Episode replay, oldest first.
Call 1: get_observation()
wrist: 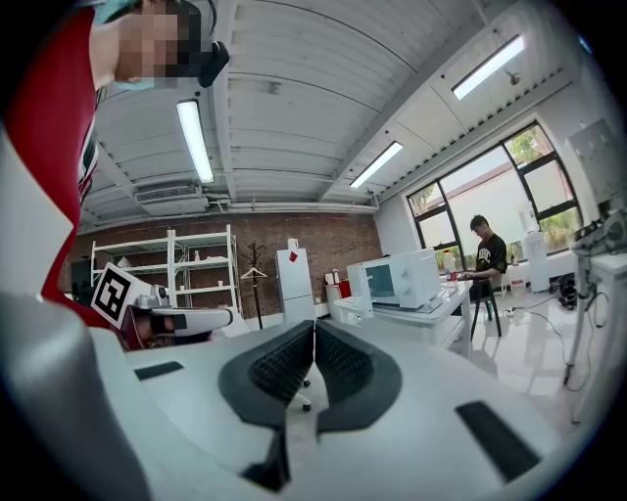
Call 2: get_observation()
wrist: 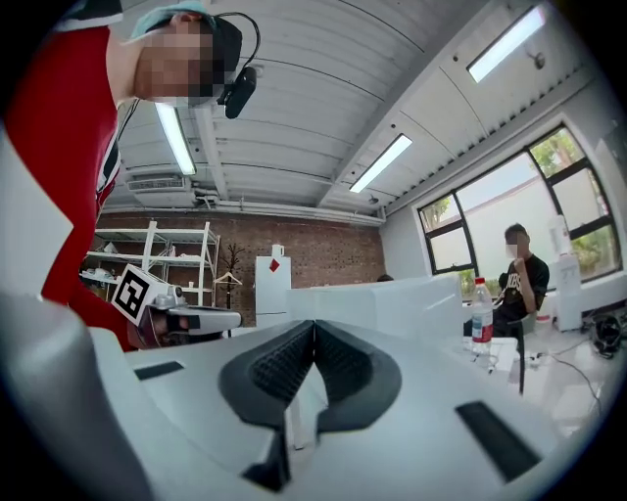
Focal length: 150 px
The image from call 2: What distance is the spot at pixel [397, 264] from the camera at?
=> Roughly 3.19 m from the viewpoint.
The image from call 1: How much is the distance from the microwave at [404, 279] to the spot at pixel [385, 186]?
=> Roughly 3.60 m.
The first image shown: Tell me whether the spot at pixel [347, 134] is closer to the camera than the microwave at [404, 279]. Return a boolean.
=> False
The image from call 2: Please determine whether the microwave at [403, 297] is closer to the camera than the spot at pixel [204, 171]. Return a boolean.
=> True
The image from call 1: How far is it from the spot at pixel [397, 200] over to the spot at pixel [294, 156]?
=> Just about 2.80 m.
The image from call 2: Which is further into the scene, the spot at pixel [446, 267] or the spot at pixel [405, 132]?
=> The spot at pixel [446, 267] is more distant.
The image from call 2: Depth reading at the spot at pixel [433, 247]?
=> Approximately 2.61 m.
